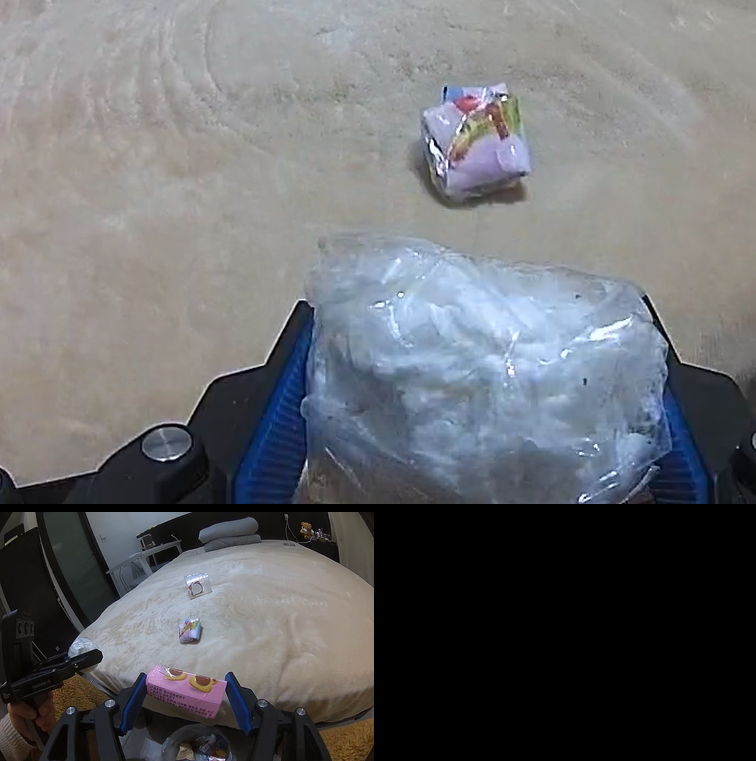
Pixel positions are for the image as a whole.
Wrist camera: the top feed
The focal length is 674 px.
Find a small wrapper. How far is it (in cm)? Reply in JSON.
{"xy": [477, 153], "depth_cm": 29.8}
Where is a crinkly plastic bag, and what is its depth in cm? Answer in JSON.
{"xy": [486, 395], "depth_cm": 7.8}
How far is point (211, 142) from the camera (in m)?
0.291
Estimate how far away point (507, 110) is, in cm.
30.7
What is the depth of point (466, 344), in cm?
8.2
